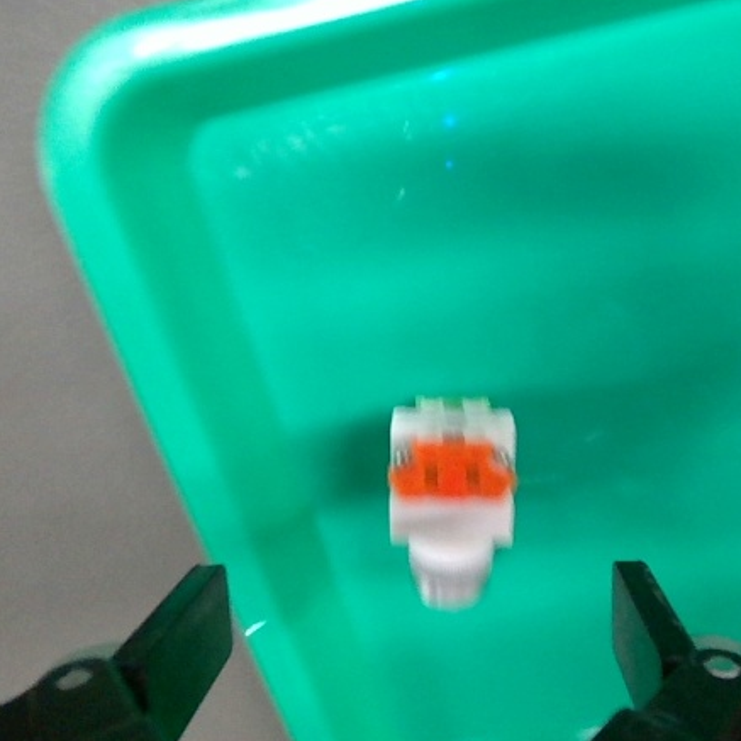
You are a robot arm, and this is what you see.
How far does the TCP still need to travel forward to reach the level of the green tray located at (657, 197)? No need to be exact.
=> 4 cm in the pointing direction.
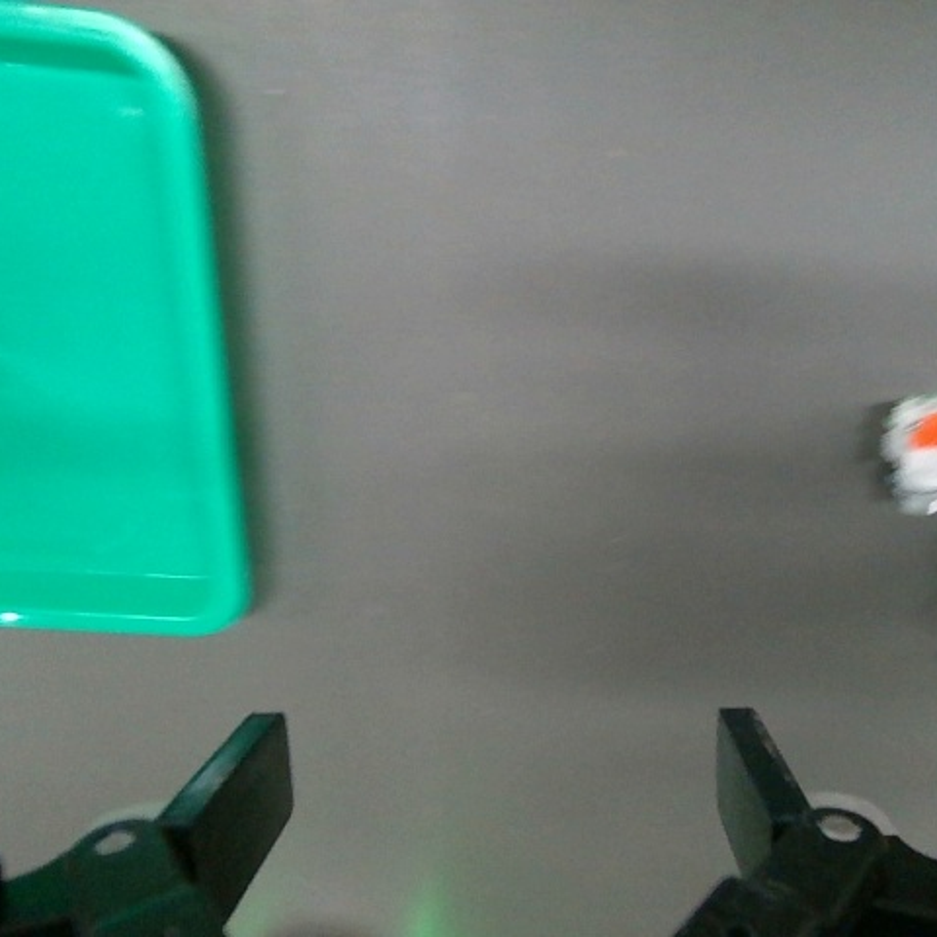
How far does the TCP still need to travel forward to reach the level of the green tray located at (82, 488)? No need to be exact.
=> 29 cm in the pointing direction.
